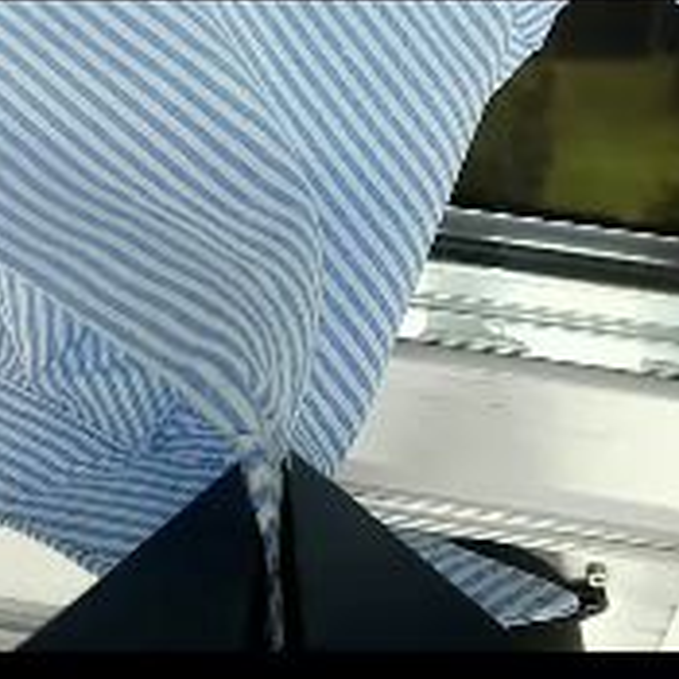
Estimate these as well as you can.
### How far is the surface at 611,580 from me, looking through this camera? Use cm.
44.2 cm

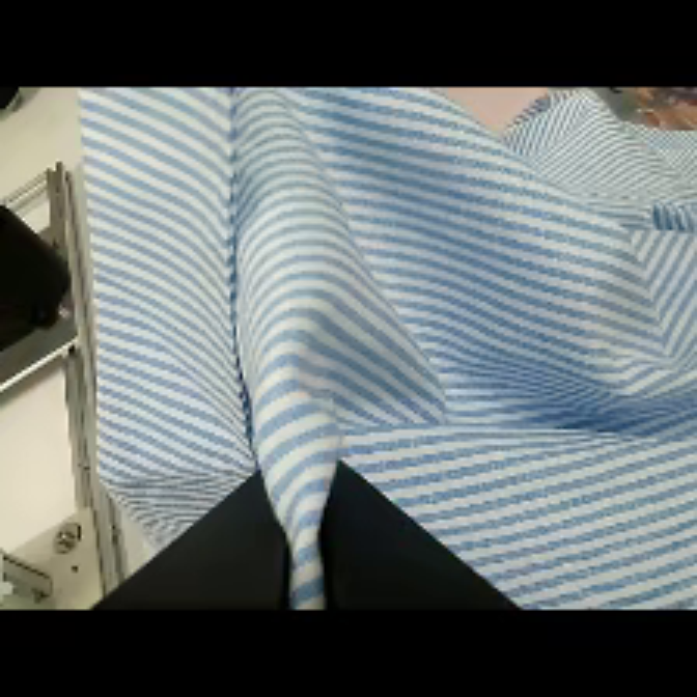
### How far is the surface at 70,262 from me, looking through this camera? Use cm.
66.8 cm

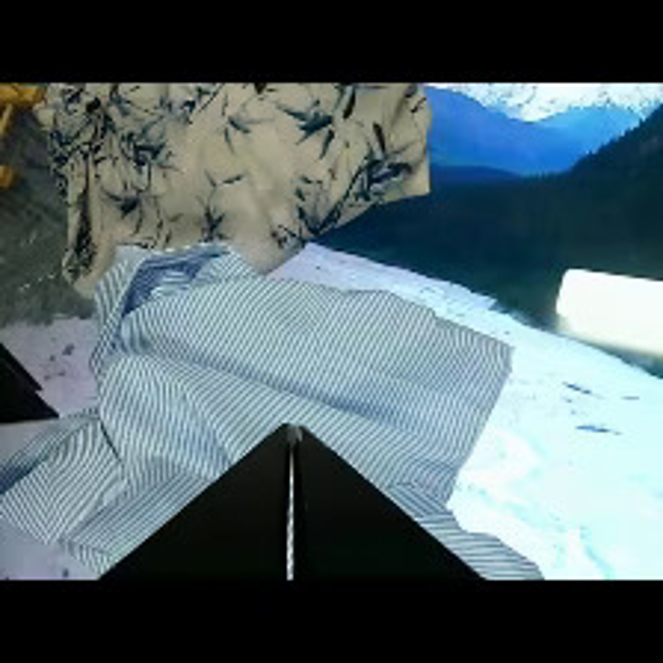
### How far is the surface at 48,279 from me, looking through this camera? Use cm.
72.2 cm

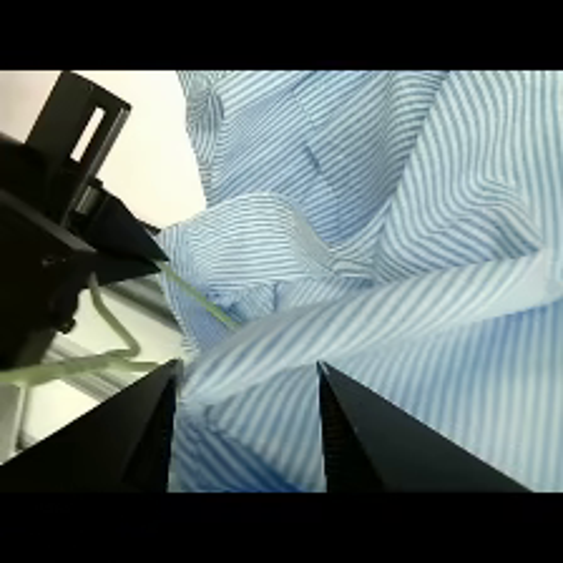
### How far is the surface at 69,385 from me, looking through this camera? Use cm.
58.6 cm

